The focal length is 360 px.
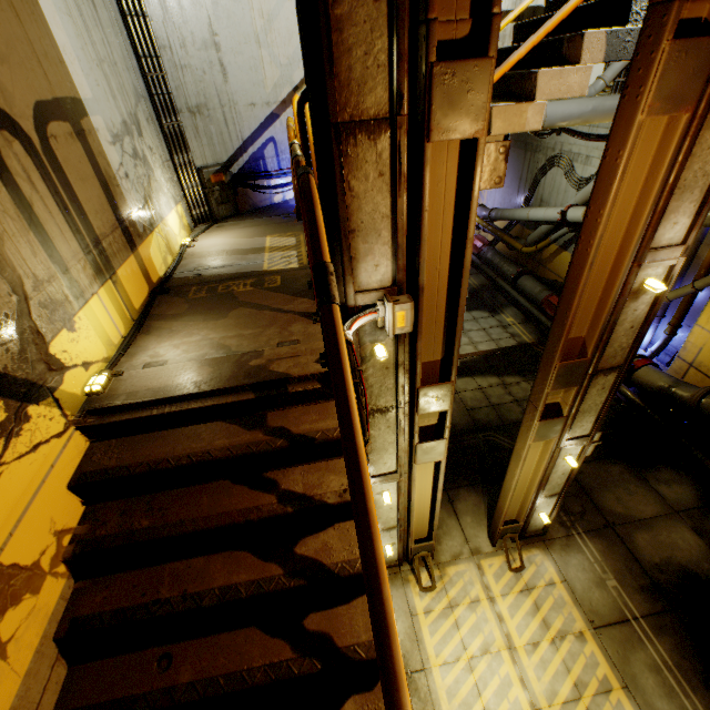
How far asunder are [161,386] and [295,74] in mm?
6233

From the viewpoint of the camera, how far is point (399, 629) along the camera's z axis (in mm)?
6281

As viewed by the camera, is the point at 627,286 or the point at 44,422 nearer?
the point at 44,422

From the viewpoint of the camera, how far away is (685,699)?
17.5ft

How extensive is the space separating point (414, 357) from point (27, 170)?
3.57 m

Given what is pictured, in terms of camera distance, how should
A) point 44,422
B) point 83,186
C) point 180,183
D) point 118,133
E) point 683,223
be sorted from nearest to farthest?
point 44,422, point 83,186, point 683,223, point 118,133, point 180,183

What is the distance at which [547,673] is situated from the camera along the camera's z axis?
5.68 meters

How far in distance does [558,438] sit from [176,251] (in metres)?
6.28

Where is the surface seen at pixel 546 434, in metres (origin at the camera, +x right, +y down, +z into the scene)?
(2.78, 1.15, 5.16)

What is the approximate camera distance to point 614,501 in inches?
307

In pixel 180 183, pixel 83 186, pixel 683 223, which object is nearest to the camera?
pixel 83 186

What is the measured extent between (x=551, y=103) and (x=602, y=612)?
990 cm

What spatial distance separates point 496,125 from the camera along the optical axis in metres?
3.45

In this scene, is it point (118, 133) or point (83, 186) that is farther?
point (118, 133)

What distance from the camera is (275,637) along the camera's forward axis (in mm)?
2193

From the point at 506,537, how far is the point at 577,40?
747cm

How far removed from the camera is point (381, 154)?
275 cm

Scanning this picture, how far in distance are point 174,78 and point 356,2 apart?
421 cm

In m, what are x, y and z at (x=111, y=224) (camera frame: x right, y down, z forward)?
(-2.35, -1.26, 3.43)

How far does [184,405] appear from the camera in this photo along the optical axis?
2.61m

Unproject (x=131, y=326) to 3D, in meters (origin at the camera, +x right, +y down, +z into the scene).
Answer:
(-2.18, -0.28, 3.46)

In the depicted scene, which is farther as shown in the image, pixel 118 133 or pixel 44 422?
pixel 118 133

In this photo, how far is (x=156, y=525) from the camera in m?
2.32
